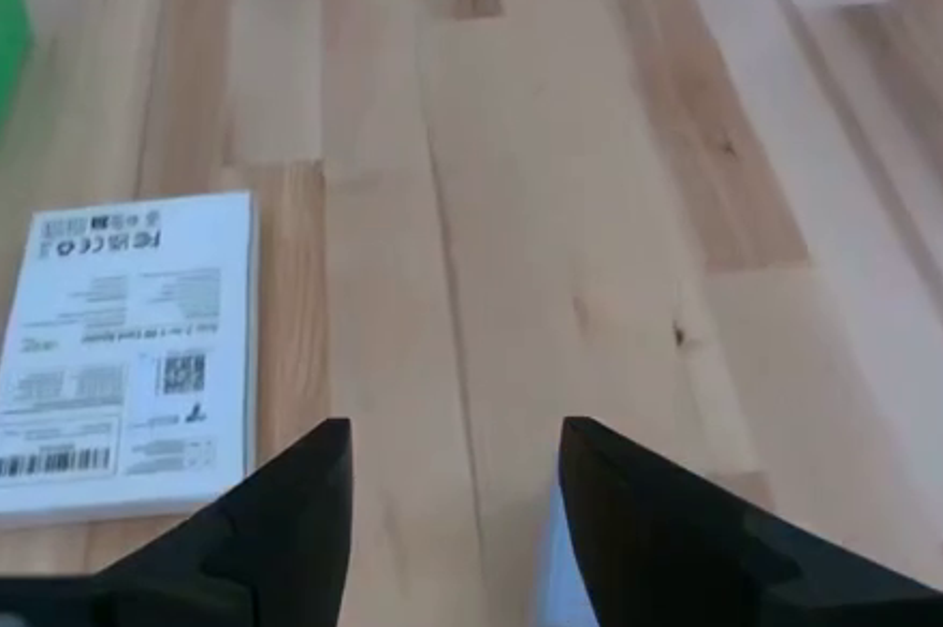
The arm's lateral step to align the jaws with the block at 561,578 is 3.3 cm right.
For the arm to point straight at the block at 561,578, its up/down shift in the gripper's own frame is 7.1 cm down.
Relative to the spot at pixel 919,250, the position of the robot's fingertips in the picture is lower.
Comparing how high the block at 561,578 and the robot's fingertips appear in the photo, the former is lower.
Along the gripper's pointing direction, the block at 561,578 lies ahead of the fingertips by 5.6 cm.
